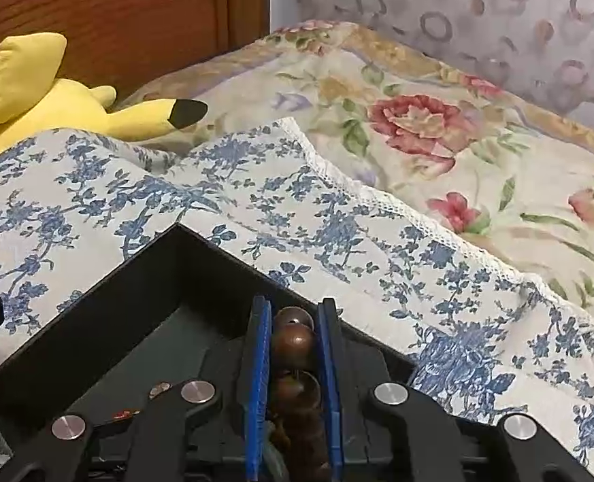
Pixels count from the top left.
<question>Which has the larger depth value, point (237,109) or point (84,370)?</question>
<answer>point (237,109)</answer>
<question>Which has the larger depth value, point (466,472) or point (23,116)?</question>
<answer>point (23,116)</answer>
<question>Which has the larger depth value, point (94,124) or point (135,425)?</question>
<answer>point (94,124)</answer>
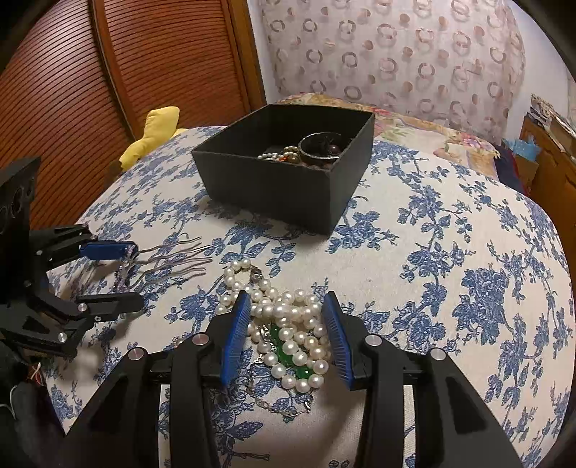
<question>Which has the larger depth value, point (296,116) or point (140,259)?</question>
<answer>point (296,116)</answer>
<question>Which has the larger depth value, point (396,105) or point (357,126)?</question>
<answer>point (396,105)</answer>
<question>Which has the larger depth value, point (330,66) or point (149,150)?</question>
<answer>point (330,66)</answer>
